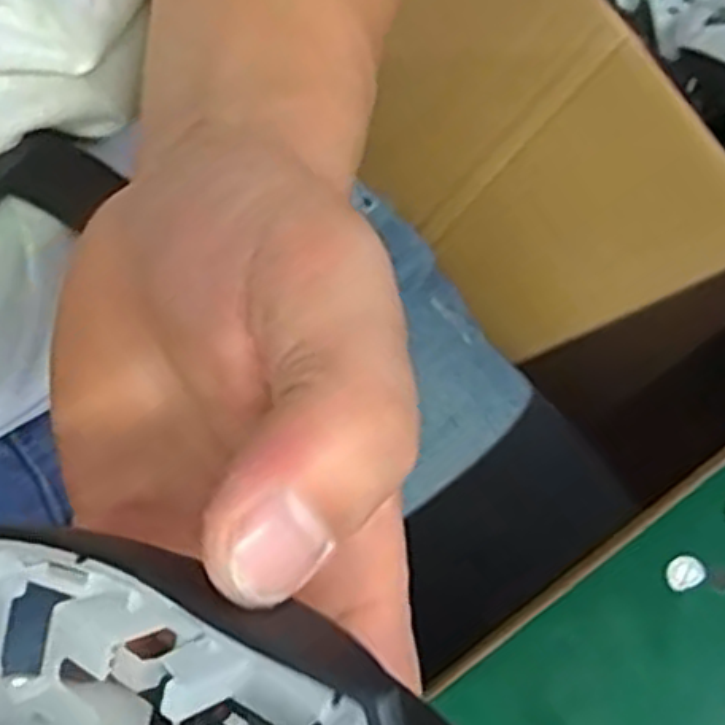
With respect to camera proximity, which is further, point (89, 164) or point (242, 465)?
point (89, 164)

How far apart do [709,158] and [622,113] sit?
0.048m

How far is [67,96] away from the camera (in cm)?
28.8

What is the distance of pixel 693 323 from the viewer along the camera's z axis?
1.581 feet

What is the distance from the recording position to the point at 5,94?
0.277 metres

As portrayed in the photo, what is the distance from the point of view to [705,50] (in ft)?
1.730

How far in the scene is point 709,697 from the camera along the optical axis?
259mm

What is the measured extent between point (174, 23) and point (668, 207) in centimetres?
28.2

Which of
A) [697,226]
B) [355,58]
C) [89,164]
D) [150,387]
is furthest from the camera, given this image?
[697,226]

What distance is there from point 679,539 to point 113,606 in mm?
168

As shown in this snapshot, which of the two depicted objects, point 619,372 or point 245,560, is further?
point 619,372

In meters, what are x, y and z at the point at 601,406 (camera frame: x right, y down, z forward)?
(0.127, 0.024, 0.519)

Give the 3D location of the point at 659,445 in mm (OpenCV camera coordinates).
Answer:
(153, 44, 502)

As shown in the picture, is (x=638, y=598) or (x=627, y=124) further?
(x=627, y=124)

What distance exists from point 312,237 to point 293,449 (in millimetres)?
41

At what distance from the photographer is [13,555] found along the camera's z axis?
165 millimetres

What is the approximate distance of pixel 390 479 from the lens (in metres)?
0.149

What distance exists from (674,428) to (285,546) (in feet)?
1.293

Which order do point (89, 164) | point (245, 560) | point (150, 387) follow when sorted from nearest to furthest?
point (245, 560) → point (150, 387) → point (89, 164)

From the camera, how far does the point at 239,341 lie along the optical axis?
0.565 feet

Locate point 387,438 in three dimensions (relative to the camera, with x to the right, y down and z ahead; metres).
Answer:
(0.004, 0.012, 0.147)

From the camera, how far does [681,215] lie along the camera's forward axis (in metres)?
0.472
